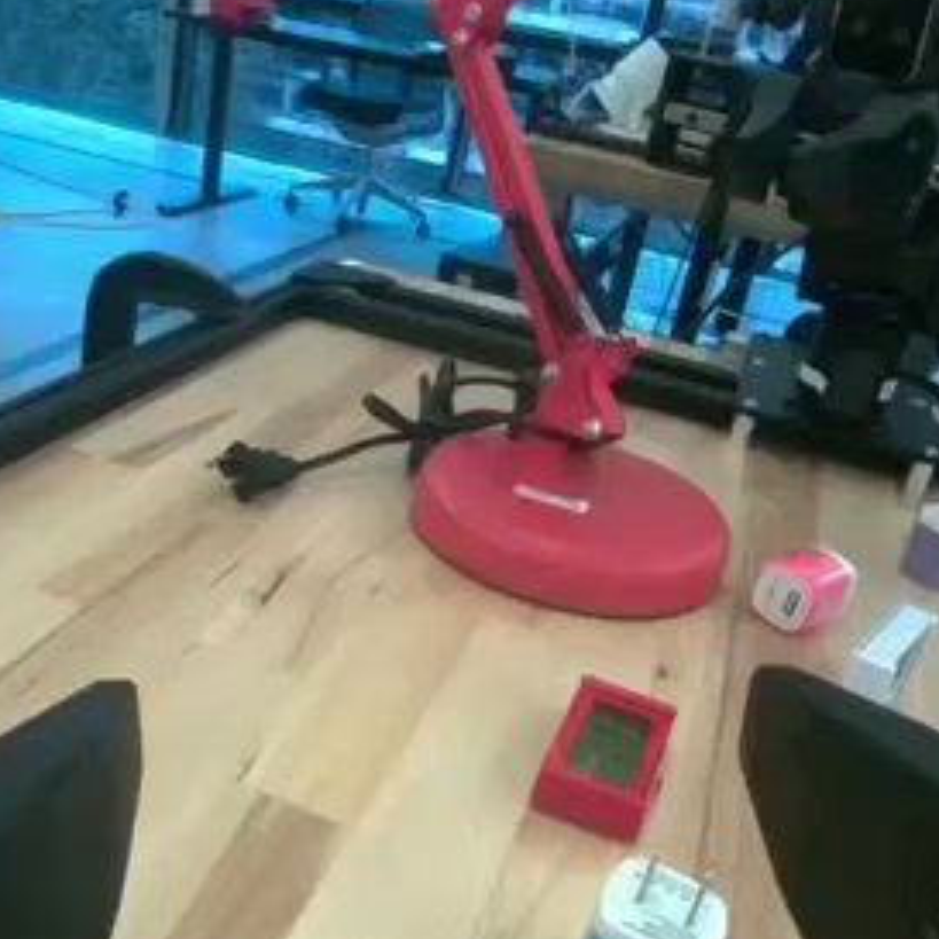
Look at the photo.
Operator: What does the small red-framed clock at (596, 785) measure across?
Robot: 1.3 inches
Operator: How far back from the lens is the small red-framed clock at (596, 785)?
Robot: 13.5 inches
